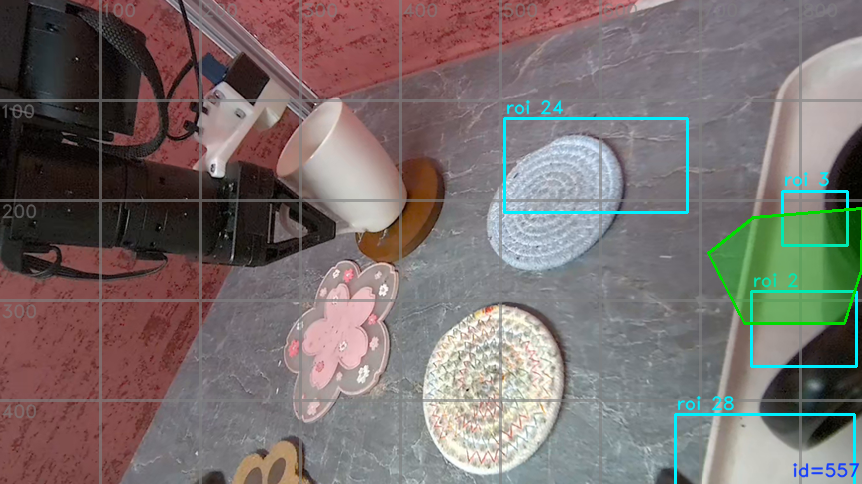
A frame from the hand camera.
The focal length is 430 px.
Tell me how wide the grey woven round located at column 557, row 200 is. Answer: 109 millimeters
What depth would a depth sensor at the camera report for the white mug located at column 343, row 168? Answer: 352 millimeters
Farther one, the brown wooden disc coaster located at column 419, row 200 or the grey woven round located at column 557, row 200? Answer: the brown wooden disc coaster
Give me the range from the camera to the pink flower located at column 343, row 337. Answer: 409 millimeters
